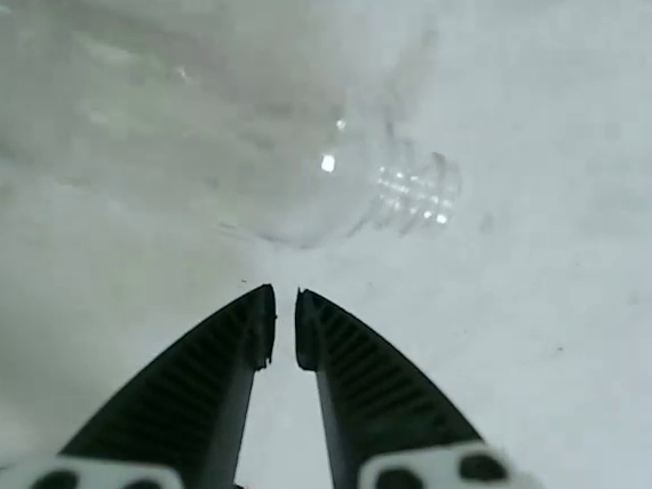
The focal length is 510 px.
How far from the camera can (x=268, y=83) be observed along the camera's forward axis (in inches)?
5.15

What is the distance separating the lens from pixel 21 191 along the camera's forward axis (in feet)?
0.490

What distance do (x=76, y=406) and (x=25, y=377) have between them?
0.020 meters

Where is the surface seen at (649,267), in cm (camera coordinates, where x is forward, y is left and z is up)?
(14.6, -9.1, -0.7)

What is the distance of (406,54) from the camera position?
0.123 m

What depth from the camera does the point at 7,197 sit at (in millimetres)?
150

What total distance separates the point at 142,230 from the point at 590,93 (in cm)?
12.4

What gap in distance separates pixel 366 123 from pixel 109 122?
0.228 feet

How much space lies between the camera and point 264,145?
139 millimetres

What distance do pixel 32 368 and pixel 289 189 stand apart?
0.377 ft

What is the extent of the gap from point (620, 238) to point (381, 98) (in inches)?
3.00

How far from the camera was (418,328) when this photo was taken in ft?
0.524

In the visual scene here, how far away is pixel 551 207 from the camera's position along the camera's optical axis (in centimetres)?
13.9

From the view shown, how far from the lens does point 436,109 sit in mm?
129

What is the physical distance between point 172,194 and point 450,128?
0.079 m

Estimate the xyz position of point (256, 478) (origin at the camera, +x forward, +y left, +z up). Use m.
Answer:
(0.201, 0.027, -0.091)

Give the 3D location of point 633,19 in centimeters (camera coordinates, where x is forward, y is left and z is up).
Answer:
(11.9, -7.0, 5.1)

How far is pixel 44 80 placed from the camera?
5.35 inches
